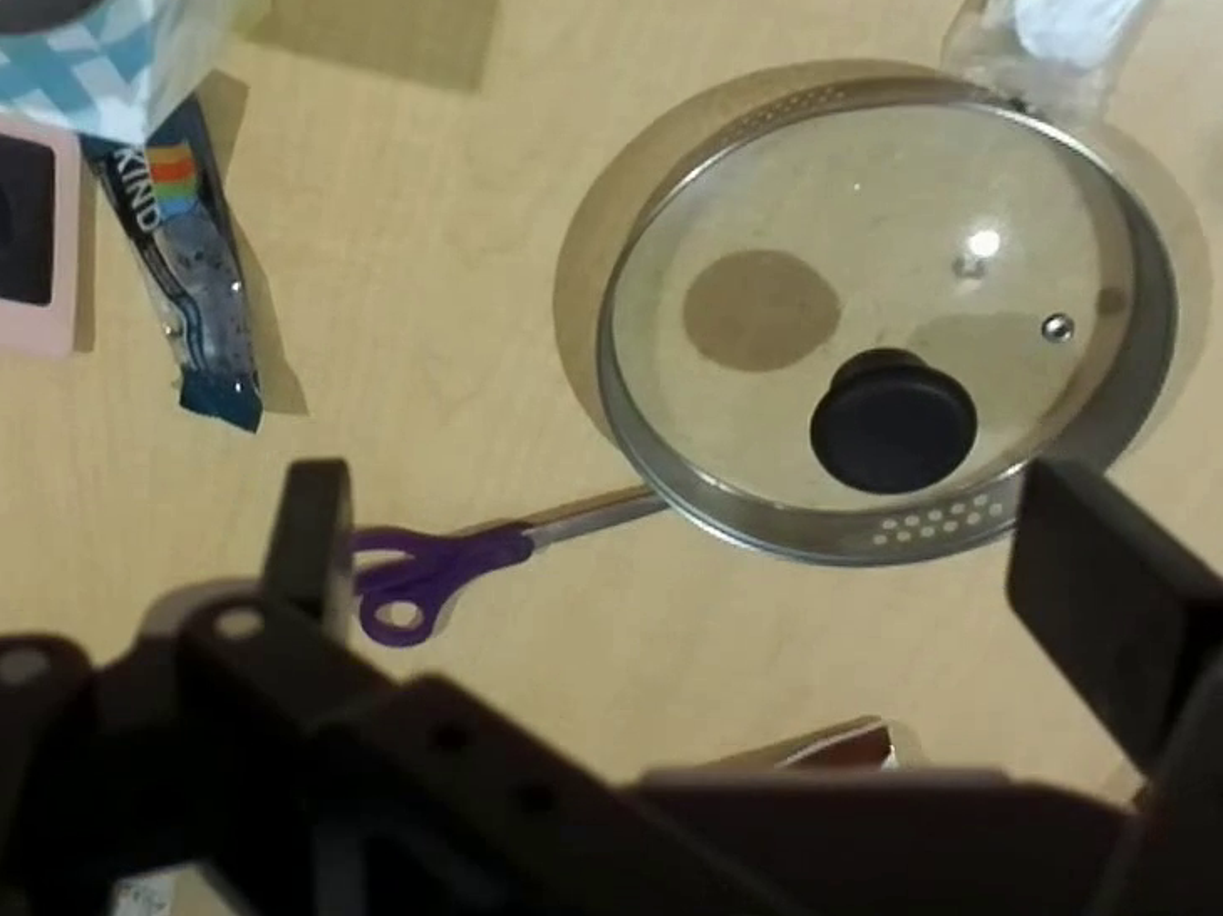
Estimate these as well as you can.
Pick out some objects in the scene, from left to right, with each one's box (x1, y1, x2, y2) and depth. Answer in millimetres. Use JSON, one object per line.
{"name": "clear plastic packet", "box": [82, 97, 263, 432], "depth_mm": 476}
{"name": "purple scissors", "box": [353, 487, 667, 646], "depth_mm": 594}
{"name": "glass pot lid", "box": [598, 77, 1174, 563], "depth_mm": 489}

